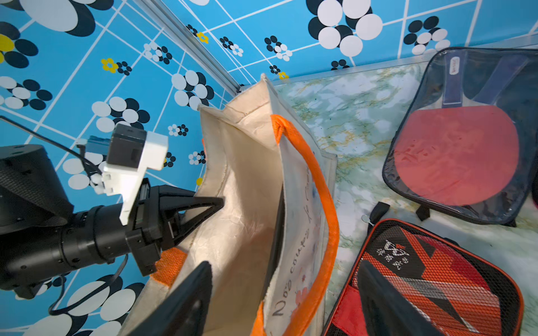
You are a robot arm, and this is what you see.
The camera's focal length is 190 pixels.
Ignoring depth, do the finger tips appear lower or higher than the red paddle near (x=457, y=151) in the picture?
The finger tips are lower in the picture.
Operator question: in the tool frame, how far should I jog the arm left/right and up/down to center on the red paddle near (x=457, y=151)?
The gripper should go 28.1 cm right and 2.8 cm down.
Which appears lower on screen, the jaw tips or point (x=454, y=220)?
The jaw tips are lower in the photo.
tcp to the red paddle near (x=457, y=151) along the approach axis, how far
I'd say 21.6 cm.
